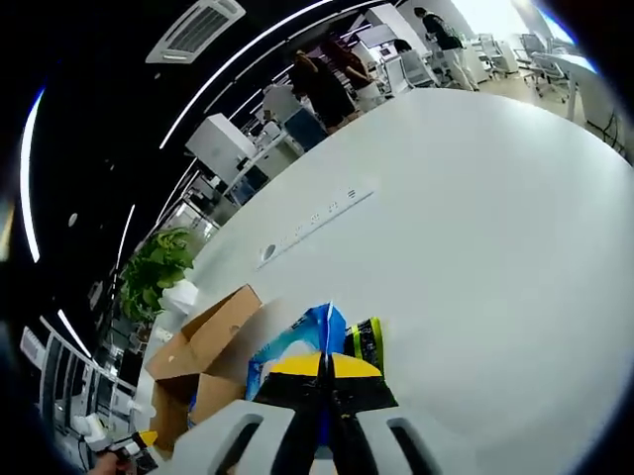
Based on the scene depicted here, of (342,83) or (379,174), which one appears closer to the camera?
(379,174)

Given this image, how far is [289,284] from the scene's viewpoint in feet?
1.080

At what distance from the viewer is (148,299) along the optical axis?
1.471ft

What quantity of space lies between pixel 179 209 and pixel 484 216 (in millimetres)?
6617

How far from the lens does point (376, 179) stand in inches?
13.96

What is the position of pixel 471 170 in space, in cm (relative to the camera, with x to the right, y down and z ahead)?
(20.5, -11.8, 22.2)

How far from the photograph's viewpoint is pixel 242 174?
306.7cm

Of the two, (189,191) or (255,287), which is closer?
(255,287)

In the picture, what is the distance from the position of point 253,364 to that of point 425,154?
0.418 meters

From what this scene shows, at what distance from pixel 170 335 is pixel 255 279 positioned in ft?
1.866

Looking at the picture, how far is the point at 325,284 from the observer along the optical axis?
279mm

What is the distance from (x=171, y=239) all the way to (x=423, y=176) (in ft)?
2.375

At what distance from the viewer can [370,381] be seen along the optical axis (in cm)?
7.7

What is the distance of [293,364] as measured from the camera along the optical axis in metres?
0.091

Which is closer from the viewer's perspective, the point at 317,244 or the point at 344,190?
the point at 317,244

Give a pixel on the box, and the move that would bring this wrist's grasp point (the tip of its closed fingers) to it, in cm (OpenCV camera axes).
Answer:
(198, 348), offset (-14.8, 4.7, 5.5)

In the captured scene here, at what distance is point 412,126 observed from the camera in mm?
402

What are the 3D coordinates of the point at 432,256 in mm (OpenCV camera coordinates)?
(113, 2, 199)

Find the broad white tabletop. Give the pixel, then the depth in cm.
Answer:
[475, 237], 17.4 cm
